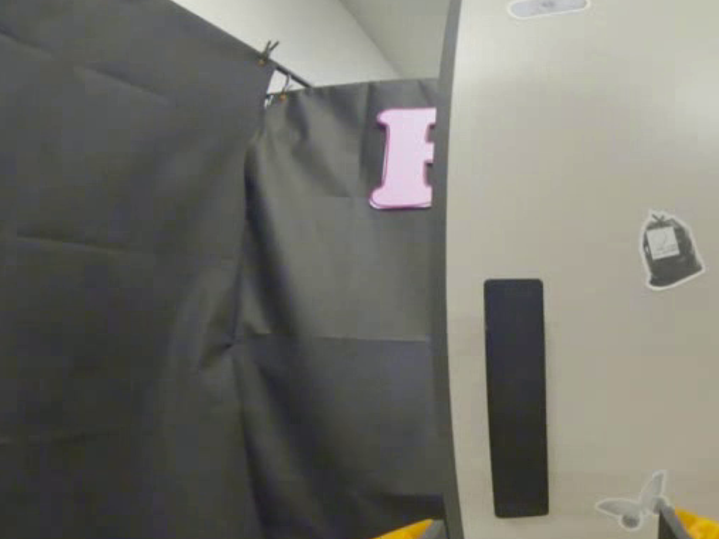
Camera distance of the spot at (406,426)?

In camera coordinates, the spot at (406,426) has a depth of 71.0 cm.

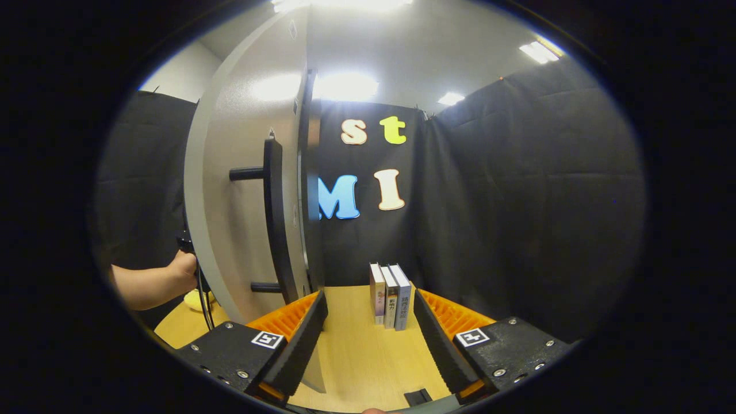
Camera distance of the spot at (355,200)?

In camera coordinates, the spot at (355,200) has a depth of 106.7 cm.

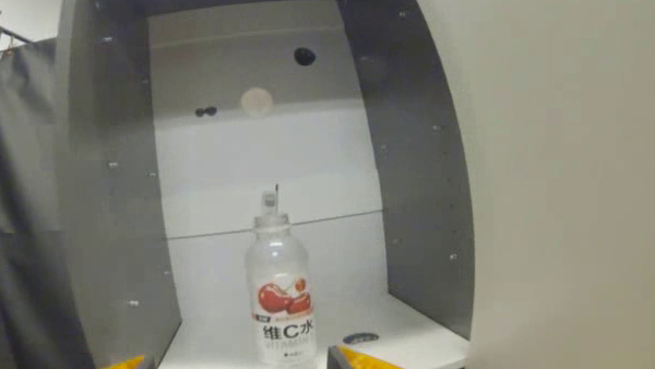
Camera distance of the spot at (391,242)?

In camera coordinates, the spot at (391,242) has a depth of 58.2 cm.

